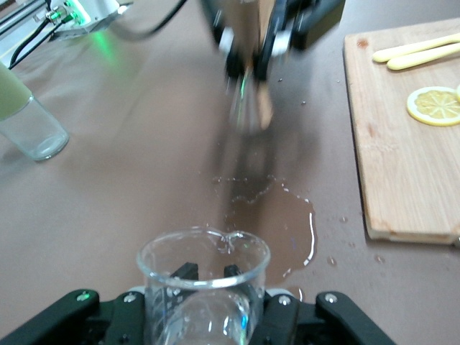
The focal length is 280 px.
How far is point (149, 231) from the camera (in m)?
0.30
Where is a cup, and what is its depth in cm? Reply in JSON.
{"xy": [205, 272], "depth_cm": 26.2}
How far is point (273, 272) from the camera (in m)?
0.24
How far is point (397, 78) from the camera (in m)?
0.33
